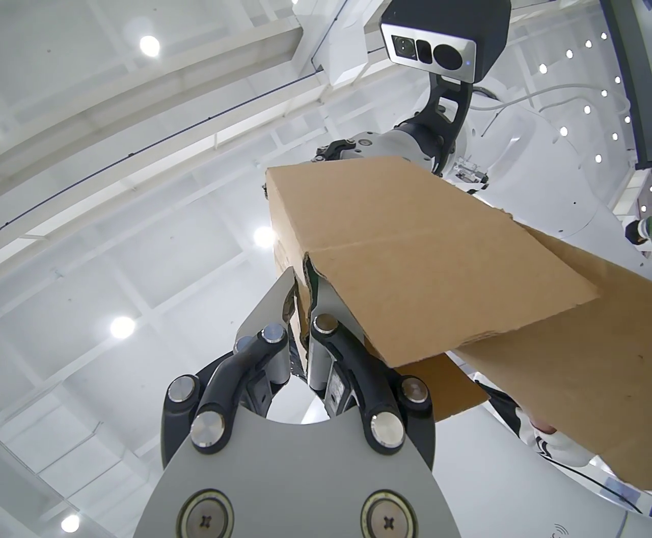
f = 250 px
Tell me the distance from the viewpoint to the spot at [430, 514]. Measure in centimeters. 4.4
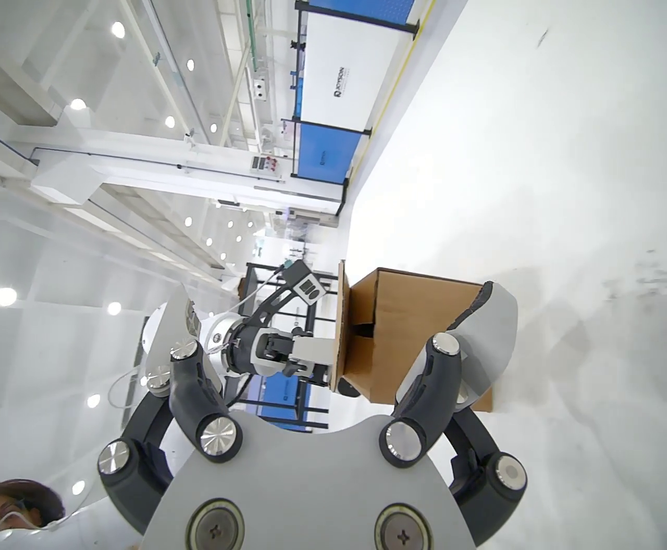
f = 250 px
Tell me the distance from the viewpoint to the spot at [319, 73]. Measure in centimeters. 274.9
